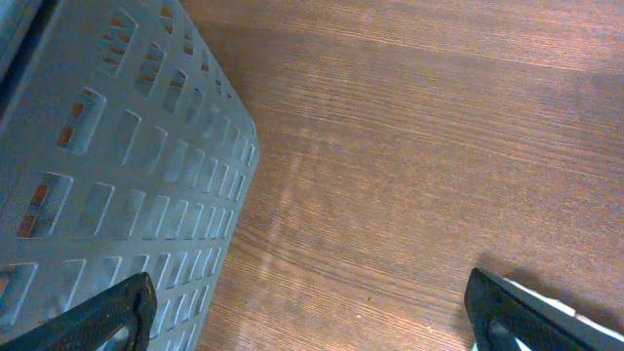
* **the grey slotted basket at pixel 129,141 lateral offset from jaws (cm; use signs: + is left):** 9
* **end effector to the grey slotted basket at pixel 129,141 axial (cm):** 8
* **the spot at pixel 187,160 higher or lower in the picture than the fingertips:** higher
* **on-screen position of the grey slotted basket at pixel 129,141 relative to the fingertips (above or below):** above
